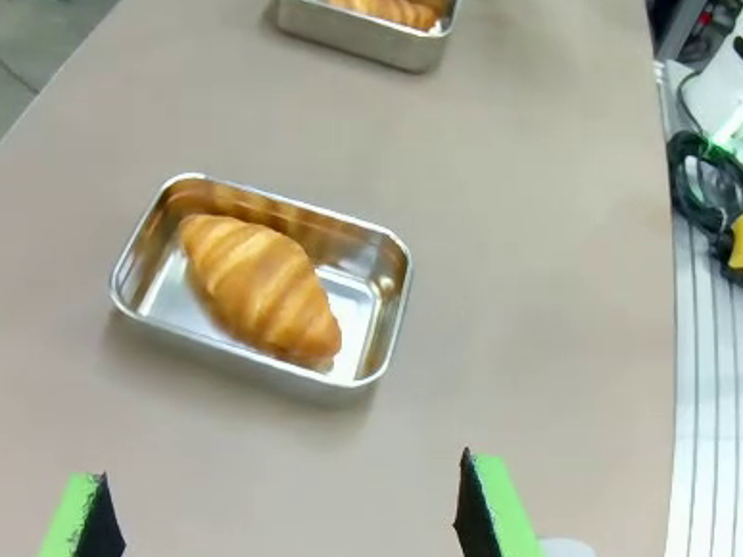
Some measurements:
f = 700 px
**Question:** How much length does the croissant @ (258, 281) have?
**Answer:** 12.1 cm.

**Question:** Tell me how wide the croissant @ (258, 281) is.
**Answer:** roughly 7.5 cm

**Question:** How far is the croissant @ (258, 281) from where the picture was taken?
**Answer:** The depth is 46.5 cm.

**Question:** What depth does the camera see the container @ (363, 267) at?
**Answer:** 51.2 cm.

